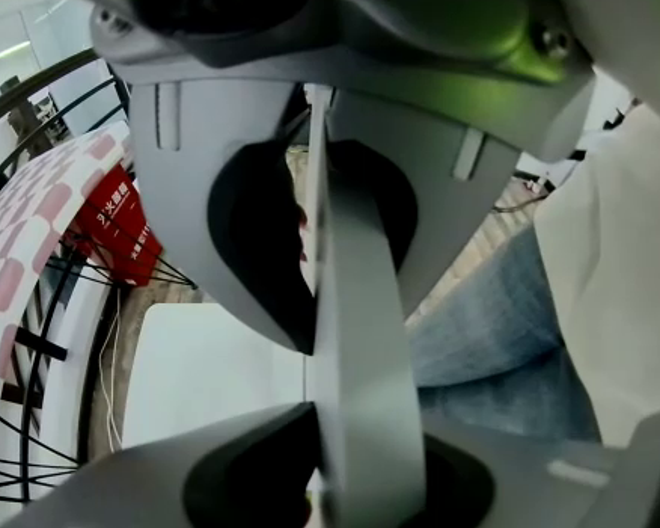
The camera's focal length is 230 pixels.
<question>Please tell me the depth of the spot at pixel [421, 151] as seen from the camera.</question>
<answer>Estimated at 55 mm.</answer>
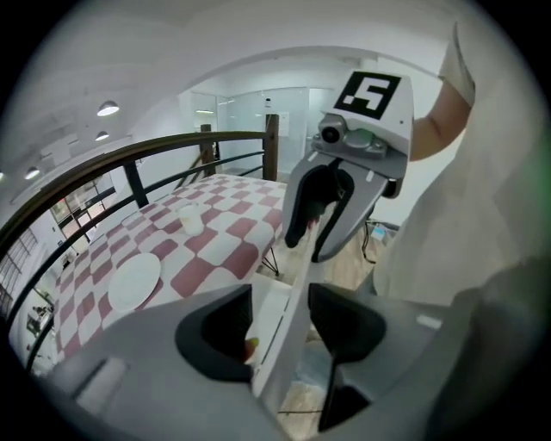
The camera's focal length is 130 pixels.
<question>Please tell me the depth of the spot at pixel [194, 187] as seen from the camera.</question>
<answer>Estimated at 603 mm.</answer>
